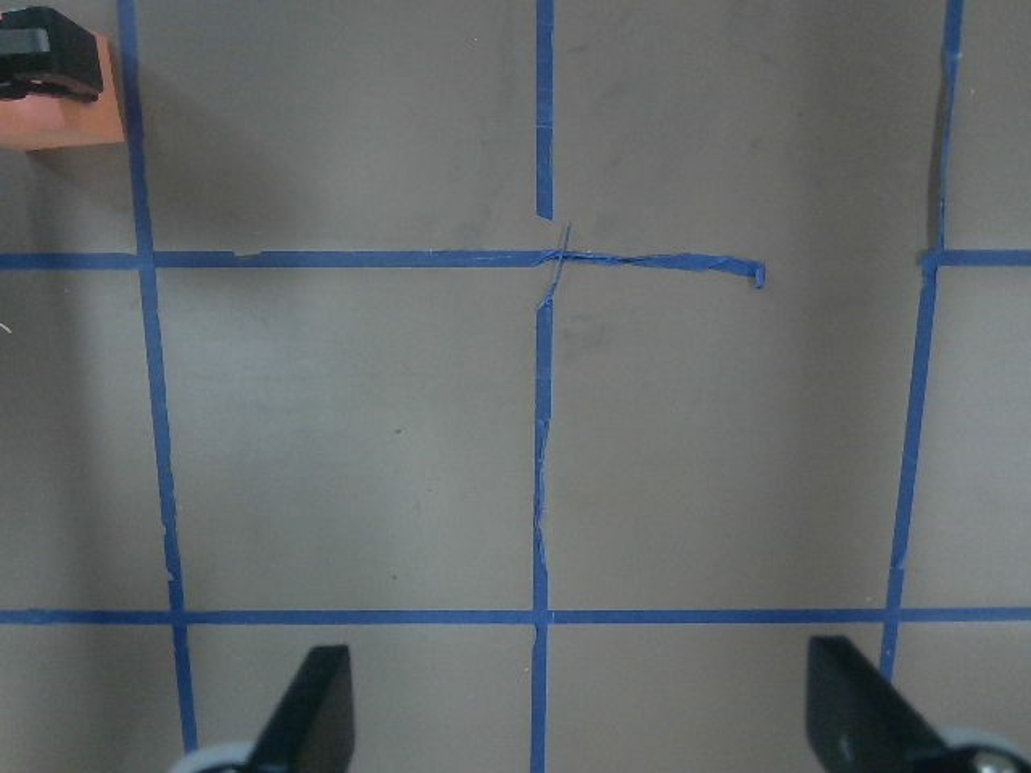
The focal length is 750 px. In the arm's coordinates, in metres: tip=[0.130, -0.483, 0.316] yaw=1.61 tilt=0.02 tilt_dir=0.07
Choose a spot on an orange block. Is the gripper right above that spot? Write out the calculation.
Orange block: at (37, 121)
Spot straight below the gripper: (538, 410)
Offset right in the picture ≈ -0.259 m
Offset up in the picture ≈ 0.170 m
Picture right, in the arm's axes = (cos(yaw), sin(yaw)) = (cos(1.61), sin(1.61)) = (-0.039, 0.999)
Picture up, in the arm's axes = (-sin(yaw), cos(yaw)) = (-0.999, -0.039)
Move = offset right × picture right + offset up × picture up = -0.259 × (-0.039, 0.999) + 0.170 × (-0.999, -0.039) = (-0.160, -0.265) m
Target = tip + move = (0.130, -0.483) + (-0.160, -0.265) = (-0.030, -0.748) m
Length of the move = √((-0.160)² + (-0.265)²) = 0.310 m
Lined up (within 0.02 m)? 0.310 ≥ 0.02, so no
